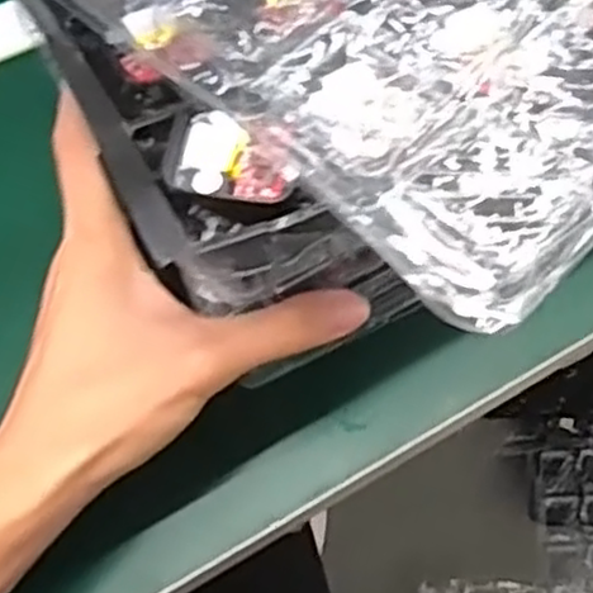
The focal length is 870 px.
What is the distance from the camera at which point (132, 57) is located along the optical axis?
1.010ft

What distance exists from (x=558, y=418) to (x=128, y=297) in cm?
83.2

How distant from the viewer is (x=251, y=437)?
1.289 ft

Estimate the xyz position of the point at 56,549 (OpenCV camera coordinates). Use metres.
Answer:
(-0.089, 0.096, 0.367)

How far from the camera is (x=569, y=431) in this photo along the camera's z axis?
1.058 meters

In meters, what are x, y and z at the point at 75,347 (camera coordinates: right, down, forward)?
(-0.078, 0.017, 0.341)

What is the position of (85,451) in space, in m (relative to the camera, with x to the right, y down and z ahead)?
(-0.071, 0.053, 0.329)

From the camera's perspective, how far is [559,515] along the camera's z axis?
1.006 m

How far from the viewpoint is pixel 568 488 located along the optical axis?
101.8 cm

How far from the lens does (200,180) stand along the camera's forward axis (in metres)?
0.289

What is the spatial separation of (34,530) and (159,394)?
64mm

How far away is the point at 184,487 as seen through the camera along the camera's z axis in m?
0.387

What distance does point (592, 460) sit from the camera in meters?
1.030

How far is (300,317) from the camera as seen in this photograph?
0.338 metres
